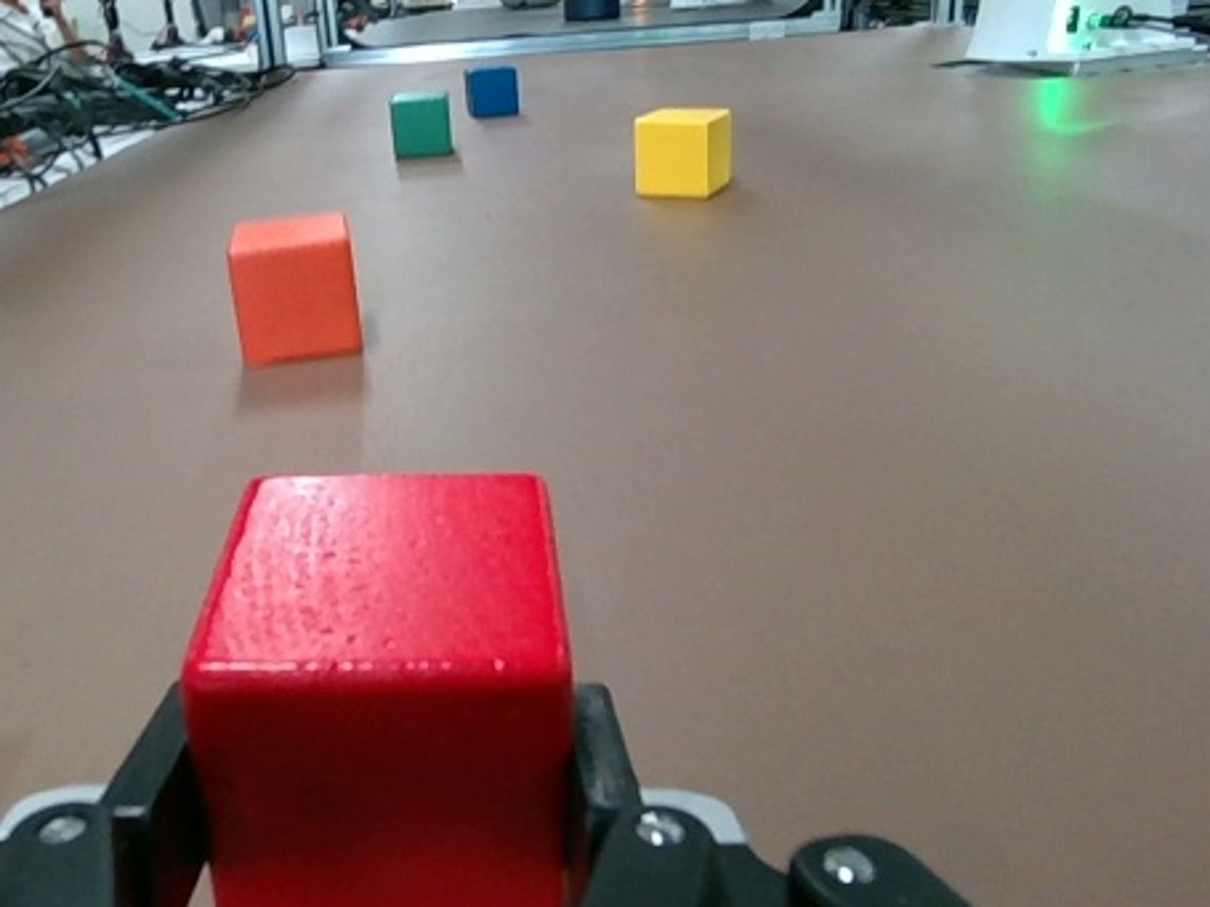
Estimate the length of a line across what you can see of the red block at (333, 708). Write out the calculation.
True span ≈ 4.7 cm
Edges: (184, 708), (570, 708)
Apparent span = 570 − 184 = 386 px
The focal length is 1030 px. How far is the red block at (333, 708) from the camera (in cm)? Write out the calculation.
Depth = focal length × true span ÷ apparent span = 1030 × 4.7 ÷ 386 = 12.5 cm
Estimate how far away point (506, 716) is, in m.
0.124
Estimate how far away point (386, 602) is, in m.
0.134
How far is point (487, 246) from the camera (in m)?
0.577
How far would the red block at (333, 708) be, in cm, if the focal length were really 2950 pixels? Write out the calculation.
Depth = focal length × true span ÷ apparent span = 2950 × 4.7 ÷ 386 = 35.9 cm
